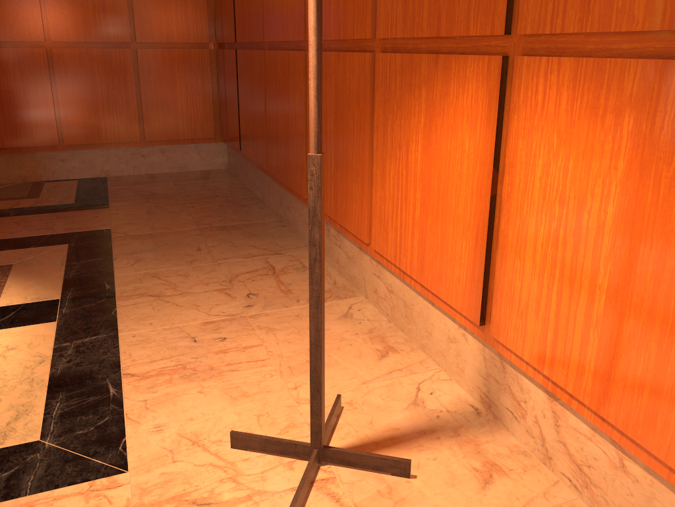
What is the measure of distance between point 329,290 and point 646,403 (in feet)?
5.40

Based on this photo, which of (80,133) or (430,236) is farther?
(80,133)

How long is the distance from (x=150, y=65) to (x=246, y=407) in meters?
3.79

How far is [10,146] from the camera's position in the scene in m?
4.62

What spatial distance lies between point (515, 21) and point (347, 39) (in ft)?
3.51

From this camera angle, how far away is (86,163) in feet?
16.1

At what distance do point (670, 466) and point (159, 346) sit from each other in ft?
5.47

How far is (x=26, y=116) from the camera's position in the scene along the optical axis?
4.60 metres

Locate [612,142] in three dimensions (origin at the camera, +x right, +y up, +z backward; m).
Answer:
(0.55, 0.18, -1.18)

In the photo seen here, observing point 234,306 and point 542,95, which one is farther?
point 234,306

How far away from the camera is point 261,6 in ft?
11.6

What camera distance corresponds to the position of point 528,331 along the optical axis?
4.87 ft

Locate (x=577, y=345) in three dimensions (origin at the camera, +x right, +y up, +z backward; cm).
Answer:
(54, -26, -133)

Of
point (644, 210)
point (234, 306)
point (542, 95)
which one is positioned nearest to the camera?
point (644, 210)

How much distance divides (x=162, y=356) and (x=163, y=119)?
3.32 metres

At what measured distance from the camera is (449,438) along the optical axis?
5.46 ft

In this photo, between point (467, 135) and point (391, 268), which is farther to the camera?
point (391, 268)

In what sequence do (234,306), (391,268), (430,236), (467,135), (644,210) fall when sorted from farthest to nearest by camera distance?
(234,306) → (391,268) → (430,236) → (467,135) → (644,210)

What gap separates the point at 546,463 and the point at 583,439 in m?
0.18

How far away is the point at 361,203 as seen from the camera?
2.40 m

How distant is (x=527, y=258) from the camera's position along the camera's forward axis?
4.78 ft

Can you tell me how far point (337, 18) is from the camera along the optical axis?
7.99ft

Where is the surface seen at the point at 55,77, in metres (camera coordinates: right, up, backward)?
(-2.22, 1.20, -4.60)
